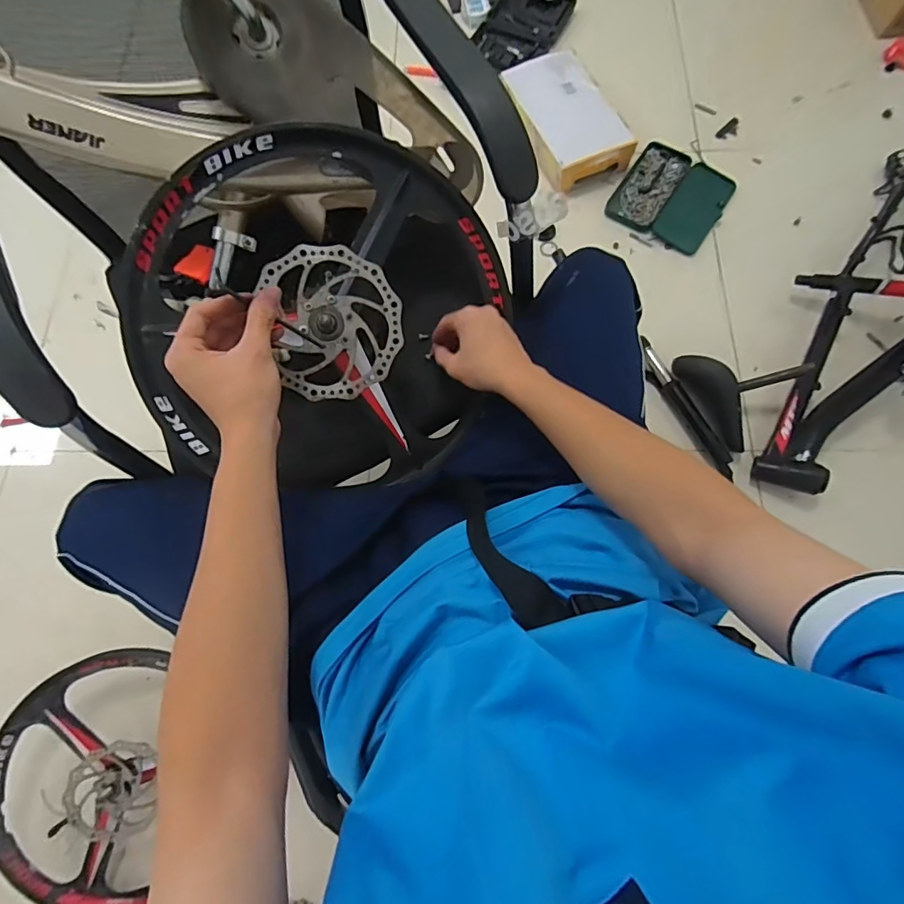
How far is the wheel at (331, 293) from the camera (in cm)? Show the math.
Edge pixels: (116, 305), (510, 305)
Real size ≈ 42.4 cm
Size in the image = 510 − 116 = 394 px
Focal length ≈ 500 px
Depth = focal length × real size ÷ size in the image = 500 × 42.4 ÷ 394 = 53.8 cm
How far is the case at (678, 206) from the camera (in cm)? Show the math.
Edge pixels: (626, 174), (718, 221)
Real size ≈ 25.2 cm
Size in the image = √((718 − 626)² + (221 − 174)²) = 103 px
Depth = focal length × real size ÷ size in the image = 500 × 25.2 ÷ 103 = 122.3 cm
